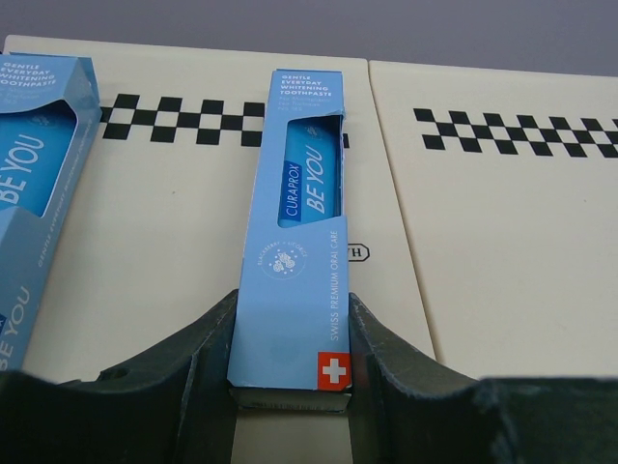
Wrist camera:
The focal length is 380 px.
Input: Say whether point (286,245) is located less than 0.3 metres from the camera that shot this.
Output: yes
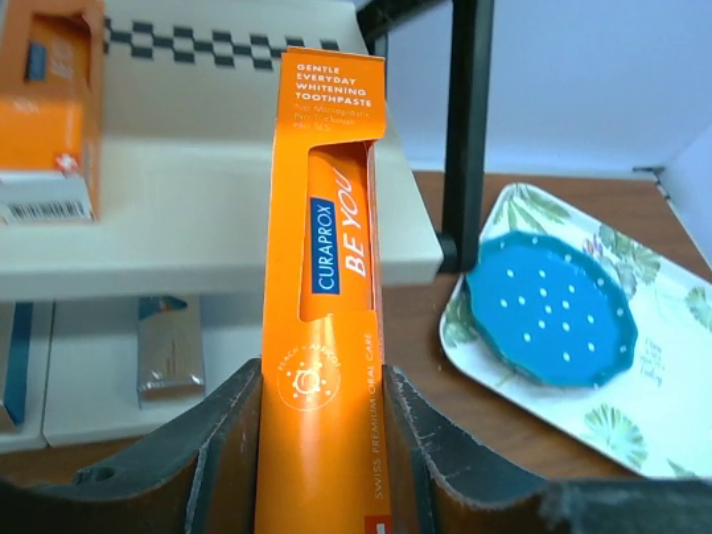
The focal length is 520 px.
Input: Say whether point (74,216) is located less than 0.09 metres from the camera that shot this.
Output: no
